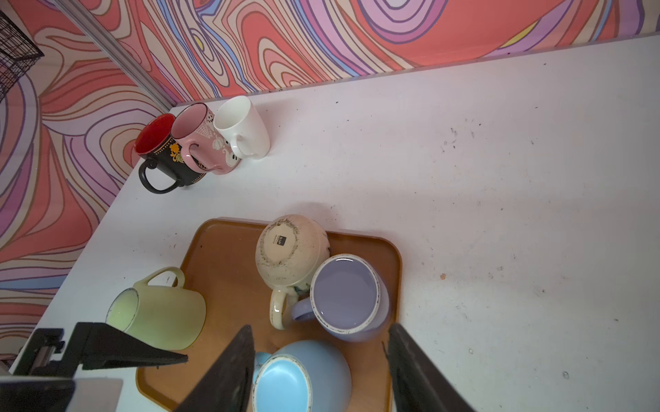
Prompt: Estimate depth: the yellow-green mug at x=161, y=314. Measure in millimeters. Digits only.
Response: 322

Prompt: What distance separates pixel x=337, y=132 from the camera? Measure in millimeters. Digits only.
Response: 469

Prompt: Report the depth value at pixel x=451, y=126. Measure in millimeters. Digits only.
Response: 390

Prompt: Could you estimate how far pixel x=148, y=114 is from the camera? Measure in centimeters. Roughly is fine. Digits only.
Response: 76

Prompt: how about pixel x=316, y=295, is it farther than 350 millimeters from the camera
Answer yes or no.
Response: no

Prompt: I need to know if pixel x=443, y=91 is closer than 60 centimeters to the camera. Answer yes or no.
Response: yes

